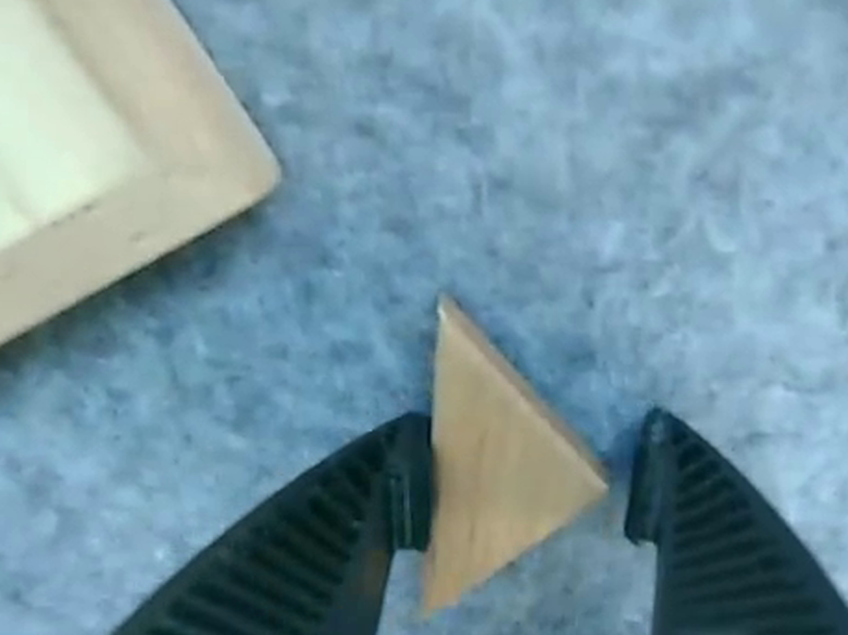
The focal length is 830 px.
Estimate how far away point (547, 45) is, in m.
0.095
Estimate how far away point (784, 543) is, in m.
0.094
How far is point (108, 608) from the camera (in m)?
0.131
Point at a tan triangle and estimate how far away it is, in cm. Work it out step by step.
Pixel: (498, 469)
Edges: (434, 453), (599, 462)
Apparent size = √((599 - 434)² + (462 - 453)²) = 165 px
Actual size ≈ 2.2 cm
Distance from the camera = focal length × actual size / apparent size = 830 × 2.2 / 165 = 11.1 cm
